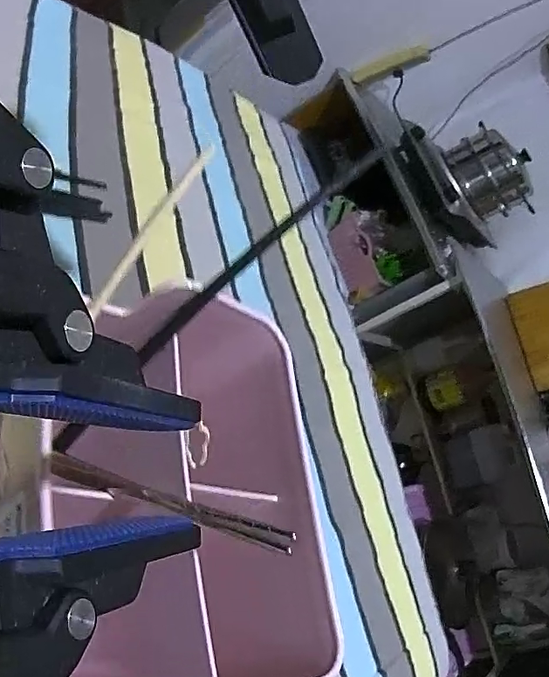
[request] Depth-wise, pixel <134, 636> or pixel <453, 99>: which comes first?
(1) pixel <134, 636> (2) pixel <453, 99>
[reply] (1)
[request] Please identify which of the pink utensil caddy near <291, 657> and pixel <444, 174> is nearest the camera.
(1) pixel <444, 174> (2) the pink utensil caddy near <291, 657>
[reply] (2)
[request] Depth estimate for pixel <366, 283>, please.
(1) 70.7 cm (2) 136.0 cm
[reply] (2)
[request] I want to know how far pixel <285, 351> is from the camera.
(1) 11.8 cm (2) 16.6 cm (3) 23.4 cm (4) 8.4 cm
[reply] (3)
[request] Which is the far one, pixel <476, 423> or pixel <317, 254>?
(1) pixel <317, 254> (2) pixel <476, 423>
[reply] (2)
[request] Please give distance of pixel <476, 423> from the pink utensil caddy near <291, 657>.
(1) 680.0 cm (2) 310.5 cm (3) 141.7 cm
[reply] (3)
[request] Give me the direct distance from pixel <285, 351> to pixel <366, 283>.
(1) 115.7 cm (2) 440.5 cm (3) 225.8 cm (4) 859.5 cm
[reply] (1)
